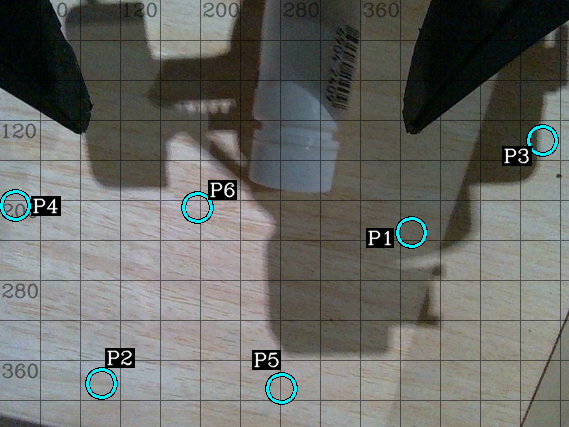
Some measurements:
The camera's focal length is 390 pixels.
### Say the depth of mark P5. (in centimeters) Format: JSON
{"value_cm": 15.6}

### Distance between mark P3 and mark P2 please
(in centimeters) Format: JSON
{"value_cm": 19.0}

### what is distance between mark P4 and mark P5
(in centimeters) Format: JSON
{"value_cm": 12.2}

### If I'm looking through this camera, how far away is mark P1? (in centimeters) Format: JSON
{"value_cm": 14.3}

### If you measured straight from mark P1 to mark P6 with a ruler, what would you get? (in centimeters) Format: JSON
{"value_cm": 7.9}

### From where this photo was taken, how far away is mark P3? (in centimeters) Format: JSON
{"value_cm": 13.5}

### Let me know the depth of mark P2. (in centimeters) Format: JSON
{"value_cm": 15.4}

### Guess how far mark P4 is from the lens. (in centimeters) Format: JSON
{"value_cm": 13.7}

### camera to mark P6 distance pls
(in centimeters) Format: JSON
{"value_cm": 13.9}

